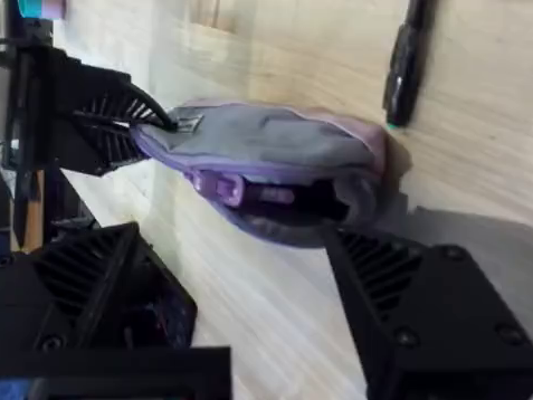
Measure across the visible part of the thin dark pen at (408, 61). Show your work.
Real span ≈ 1.9 cm
Edge pixels: (391, 58), (425, 65)
Span in the image = √((425 - 391)² + (65 - 58)²) = 35 px
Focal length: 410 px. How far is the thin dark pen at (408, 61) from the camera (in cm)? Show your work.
Distance = focal length × real span / span in the image = 410 × 1.9 / 35 = 22.3 cm
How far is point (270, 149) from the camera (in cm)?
21.9
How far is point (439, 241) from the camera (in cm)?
23.1
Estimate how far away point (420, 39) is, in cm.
22.6
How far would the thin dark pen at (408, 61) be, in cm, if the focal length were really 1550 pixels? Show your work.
Distance = focal length × real span / span in the image = 1550 × 1.9 / 35 = 84.1 cm
